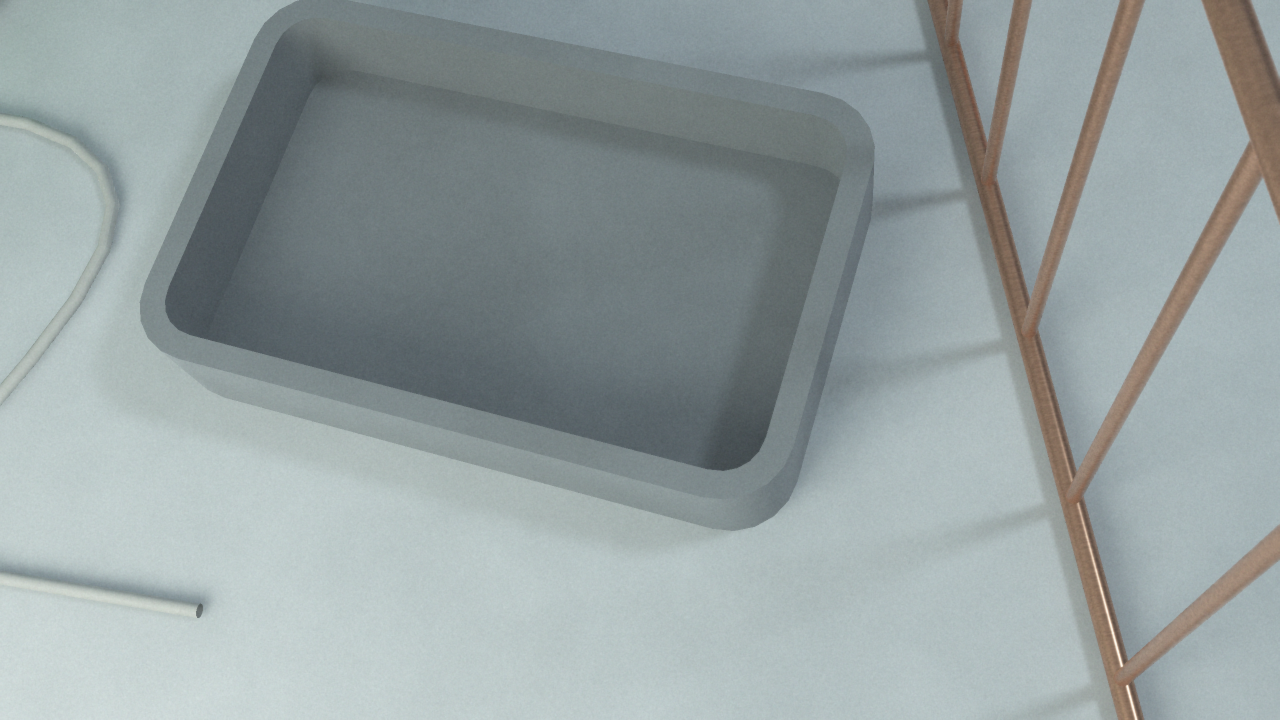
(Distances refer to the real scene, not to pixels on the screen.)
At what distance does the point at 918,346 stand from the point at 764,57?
10.1cm

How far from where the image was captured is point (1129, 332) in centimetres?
38.3

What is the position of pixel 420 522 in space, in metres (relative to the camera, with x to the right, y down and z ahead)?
(-0.059, 0.044, 0.390)

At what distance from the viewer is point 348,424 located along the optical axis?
39.4 cm

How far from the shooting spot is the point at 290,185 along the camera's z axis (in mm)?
430

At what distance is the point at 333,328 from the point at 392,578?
0.07m

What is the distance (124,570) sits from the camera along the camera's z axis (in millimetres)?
396

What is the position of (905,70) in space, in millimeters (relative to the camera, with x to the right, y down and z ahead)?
(77, -84, 420)

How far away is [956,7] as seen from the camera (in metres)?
0.40

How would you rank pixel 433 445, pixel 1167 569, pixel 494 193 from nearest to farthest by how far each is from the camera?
pixel 1167 569 → pixel 433 445 → pixel 494 193

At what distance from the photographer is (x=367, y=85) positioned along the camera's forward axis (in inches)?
17.27

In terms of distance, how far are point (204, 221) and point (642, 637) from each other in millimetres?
166

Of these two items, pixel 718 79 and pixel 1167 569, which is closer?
pixel 1167 569

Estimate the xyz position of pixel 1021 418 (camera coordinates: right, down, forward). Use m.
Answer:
(0.100, 0.015, 0.378)

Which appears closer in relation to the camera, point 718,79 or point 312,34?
point 718,79

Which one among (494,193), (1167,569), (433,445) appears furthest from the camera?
(494,193)

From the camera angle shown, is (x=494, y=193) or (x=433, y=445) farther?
(x=494, y=193)

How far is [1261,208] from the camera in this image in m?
0.39

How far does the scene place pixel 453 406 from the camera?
1.204 ft

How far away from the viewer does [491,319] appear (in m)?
0.41

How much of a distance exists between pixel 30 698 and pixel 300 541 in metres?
0.08

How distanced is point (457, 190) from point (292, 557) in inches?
4.51

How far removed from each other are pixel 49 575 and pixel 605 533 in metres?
0.15
